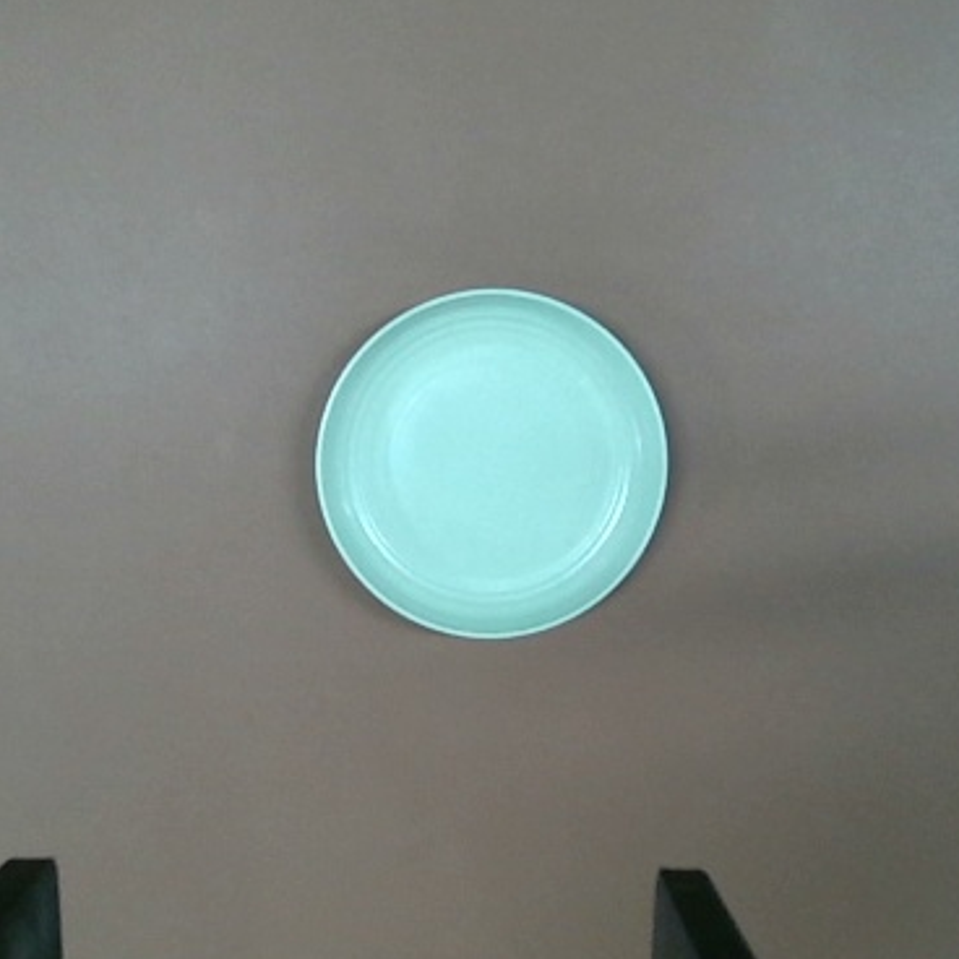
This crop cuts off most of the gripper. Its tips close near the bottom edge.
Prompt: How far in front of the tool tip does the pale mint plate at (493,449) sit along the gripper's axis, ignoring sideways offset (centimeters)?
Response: 43.7

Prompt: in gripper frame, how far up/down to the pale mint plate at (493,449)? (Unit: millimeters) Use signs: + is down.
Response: -76

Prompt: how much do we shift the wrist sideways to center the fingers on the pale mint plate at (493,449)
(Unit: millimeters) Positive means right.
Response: 51

